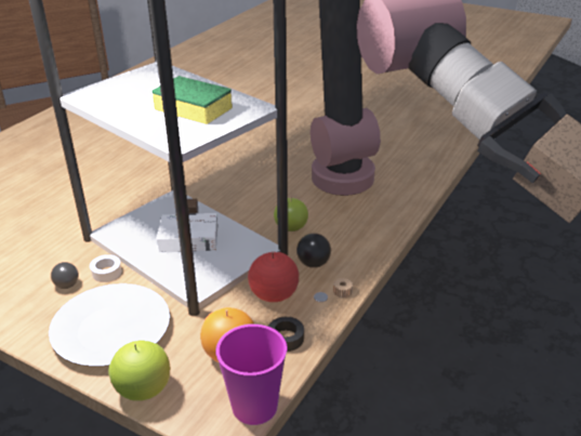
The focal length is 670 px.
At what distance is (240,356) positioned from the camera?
0.841 meters

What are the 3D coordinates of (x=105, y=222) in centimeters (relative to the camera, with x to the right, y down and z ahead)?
(-33.5, 0.8, 120.1)

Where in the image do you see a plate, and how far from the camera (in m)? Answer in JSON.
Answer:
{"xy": [107, 322], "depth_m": 0.976}

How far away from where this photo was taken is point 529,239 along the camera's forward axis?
8.186ft

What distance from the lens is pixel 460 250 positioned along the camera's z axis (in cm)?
244.2

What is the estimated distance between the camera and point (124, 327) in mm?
968

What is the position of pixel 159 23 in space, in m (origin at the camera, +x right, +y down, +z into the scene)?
(-0.146, -0.217, 0.746)

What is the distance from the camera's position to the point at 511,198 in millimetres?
2731

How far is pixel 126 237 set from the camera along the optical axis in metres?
1.139

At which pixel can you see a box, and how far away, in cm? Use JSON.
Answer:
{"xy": [570, 167], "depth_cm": 71.2}

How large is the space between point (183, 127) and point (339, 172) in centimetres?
42.6

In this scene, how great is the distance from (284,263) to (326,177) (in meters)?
0.318

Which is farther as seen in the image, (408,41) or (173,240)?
(173,240)

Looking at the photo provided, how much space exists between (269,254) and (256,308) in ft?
0.278

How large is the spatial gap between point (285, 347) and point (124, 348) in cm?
20.9

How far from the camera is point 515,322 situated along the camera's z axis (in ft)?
6.965

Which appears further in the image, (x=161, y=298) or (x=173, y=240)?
(x=173, y=240)

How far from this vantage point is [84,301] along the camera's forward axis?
1.003m

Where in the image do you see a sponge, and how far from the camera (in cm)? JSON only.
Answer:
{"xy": [197, 100], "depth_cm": 91.8}
